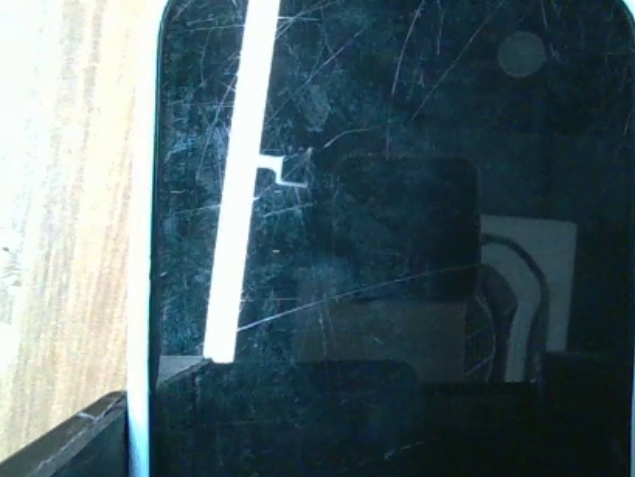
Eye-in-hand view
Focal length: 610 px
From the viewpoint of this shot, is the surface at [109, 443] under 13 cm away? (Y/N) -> Y
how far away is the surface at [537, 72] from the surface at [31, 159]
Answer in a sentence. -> I get 15.5 cm.
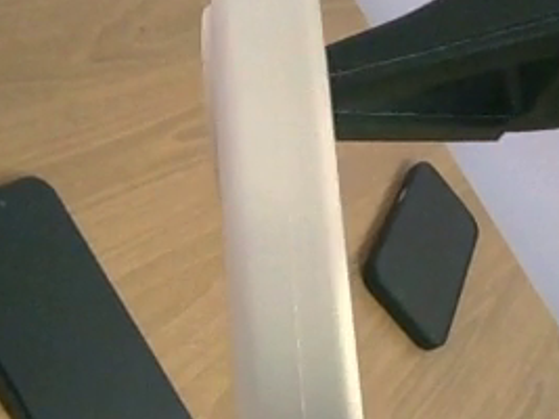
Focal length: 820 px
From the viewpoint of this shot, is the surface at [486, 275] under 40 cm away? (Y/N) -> N
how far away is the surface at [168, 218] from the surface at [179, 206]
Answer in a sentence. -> I get 1.3 cm.
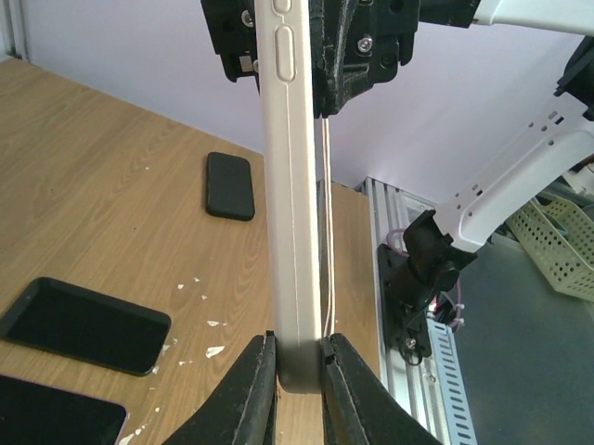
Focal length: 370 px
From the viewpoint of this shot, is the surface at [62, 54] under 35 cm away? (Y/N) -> N
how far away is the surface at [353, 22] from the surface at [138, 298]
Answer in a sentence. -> I get 36.7 cm.
